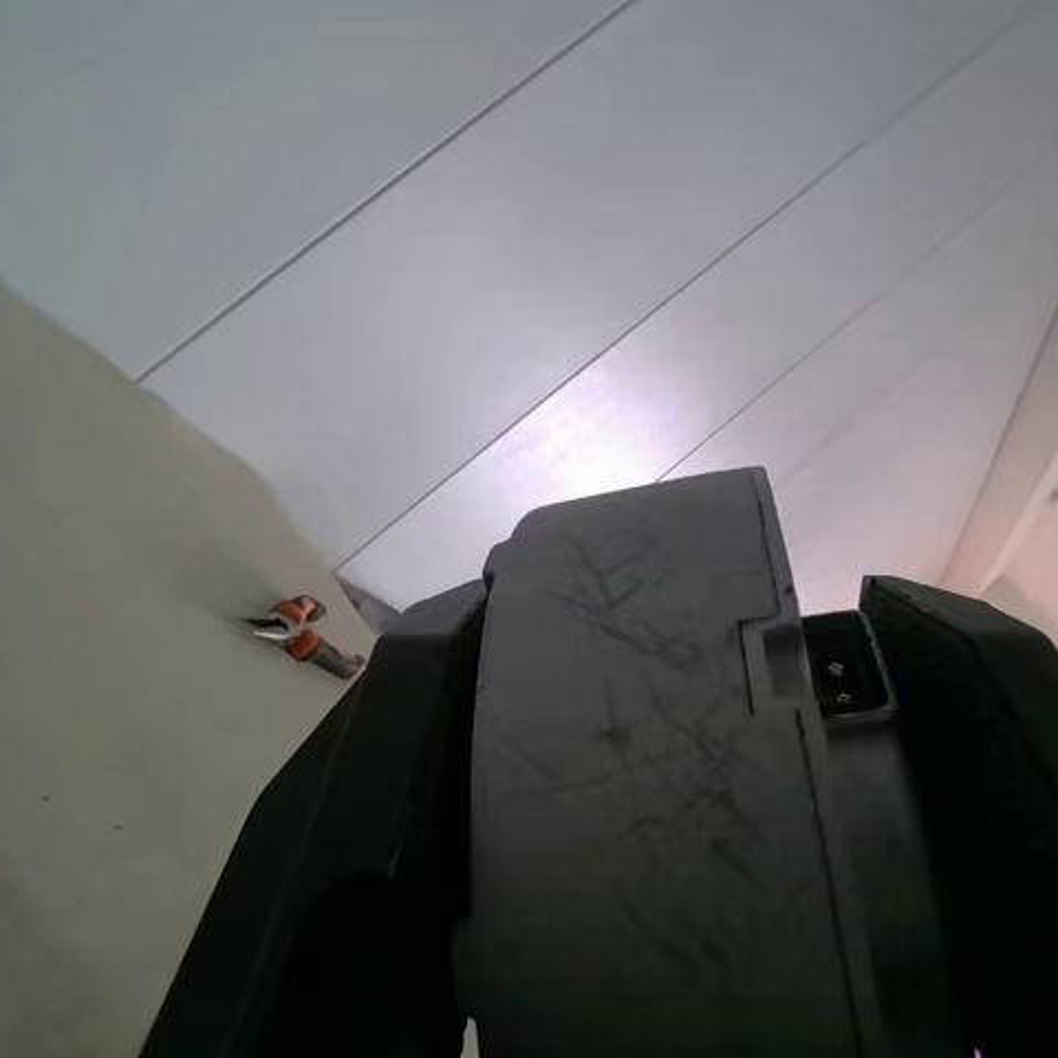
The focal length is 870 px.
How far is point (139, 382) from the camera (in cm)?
72.1
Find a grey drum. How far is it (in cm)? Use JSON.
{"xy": [644, 774], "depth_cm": 7.0}
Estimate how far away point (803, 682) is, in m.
0.07
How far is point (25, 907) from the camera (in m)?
0.22
